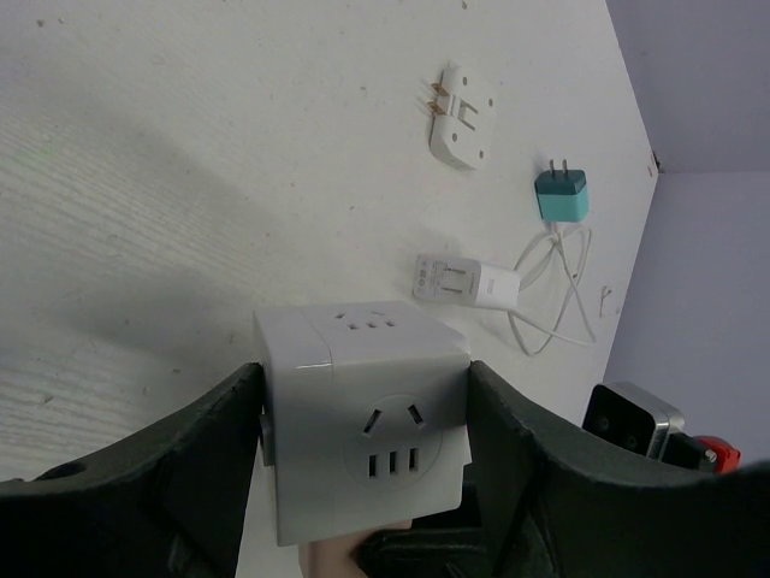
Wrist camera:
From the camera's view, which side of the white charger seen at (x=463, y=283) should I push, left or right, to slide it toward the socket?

right

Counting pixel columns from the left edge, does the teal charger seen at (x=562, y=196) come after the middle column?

yes

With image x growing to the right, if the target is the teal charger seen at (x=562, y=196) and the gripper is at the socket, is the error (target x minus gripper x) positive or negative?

positive

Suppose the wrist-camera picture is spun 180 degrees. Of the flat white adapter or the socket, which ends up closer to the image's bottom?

the flat white adapter

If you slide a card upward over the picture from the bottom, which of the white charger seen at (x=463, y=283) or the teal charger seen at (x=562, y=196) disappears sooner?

the white charger

